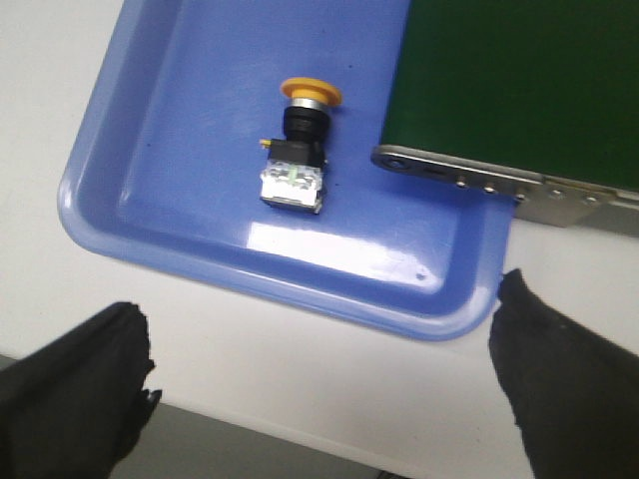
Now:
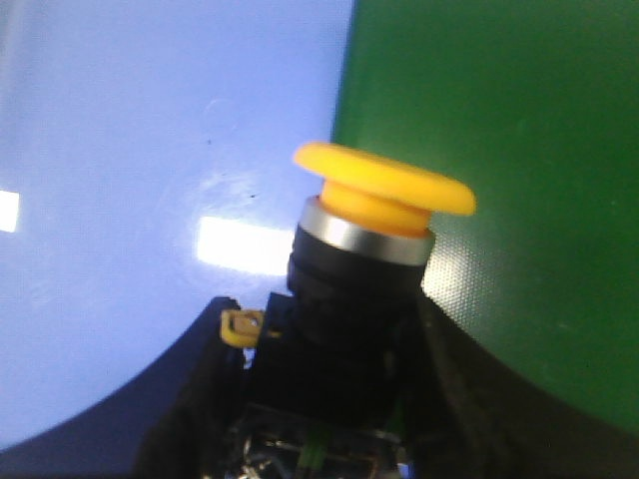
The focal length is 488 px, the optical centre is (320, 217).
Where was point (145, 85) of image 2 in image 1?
out of view
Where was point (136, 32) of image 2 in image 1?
out of view
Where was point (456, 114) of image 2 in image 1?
out of view
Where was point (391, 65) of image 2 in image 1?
out of view
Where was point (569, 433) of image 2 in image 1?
on the gripper
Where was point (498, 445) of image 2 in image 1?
on the gripper
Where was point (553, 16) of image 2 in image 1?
out of view
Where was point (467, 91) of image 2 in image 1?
out of view
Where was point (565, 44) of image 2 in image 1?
out of view
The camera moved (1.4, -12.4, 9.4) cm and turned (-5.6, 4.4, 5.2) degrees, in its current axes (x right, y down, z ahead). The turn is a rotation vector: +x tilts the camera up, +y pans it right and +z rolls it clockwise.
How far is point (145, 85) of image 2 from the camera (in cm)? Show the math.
Same point in image 1: out of view, so can't triangulate
Depth by eye ≈ 23.1 cm
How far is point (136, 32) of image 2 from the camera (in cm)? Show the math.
Same point in image 1: out of view, so can't triangulate
Depth by eye ≈ 23.5 cm
